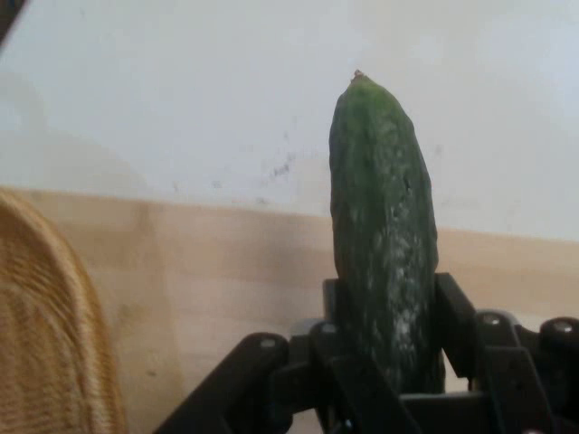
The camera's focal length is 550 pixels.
the spot at (200, 269) distance from viewpoint:
35.1 cm
depth to the spot at (105, 146):
41.4 cm
sensor-to-spot at (405, 150) distance:
17.2 cm
